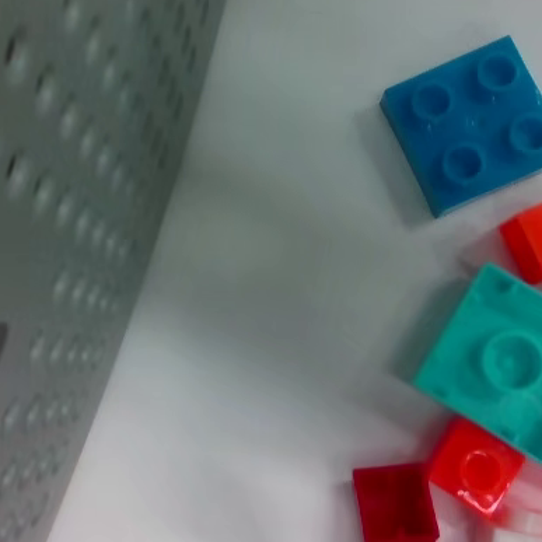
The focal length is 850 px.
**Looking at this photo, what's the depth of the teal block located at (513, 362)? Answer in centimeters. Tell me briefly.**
Close to 18.3 cm.

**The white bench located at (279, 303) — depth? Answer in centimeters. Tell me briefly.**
Somewhere near 19.7 cm.

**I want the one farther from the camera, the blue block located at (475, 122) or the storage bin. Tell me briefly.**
The blue block is further.

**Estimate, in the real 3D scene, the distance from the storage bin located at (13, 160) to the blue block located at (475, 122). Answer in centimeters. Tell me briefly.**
Approximately 12.7 cm.

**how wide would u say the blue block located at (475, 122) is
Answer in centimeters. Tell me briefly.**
Around 3.2 cm across.

